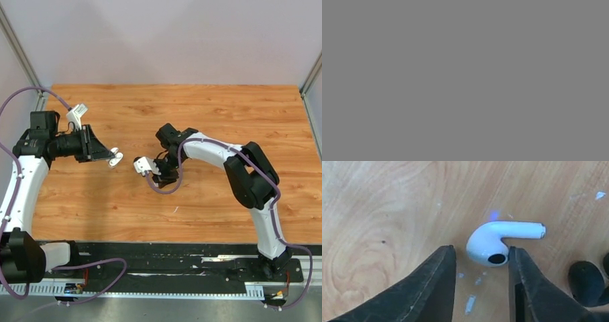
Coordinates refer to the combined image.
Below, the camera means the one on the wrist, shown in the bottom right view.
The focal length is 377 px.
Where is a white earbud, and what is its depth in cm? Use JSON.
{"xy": [496, 240], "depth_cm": 15.0}
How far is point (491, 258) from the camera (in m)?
0.152
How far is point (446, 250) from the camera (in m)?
0.141
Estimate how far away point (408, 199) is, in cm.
14.9
